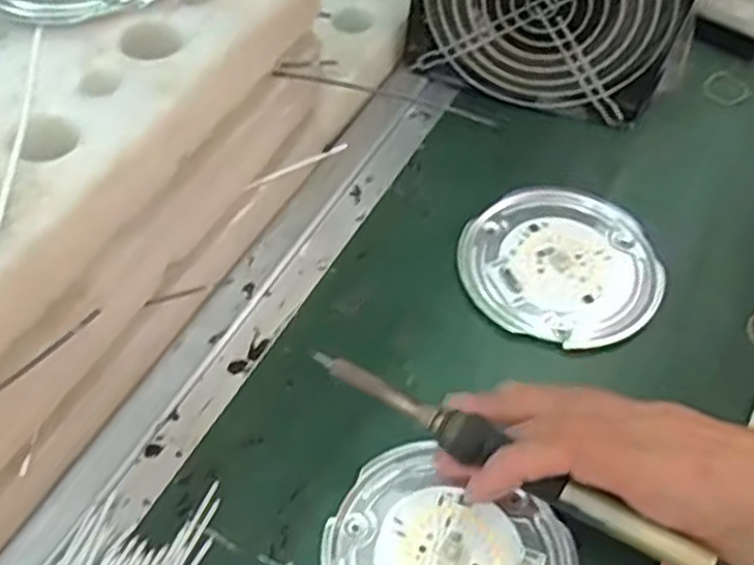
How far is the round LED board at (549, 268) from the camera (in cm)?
42.0
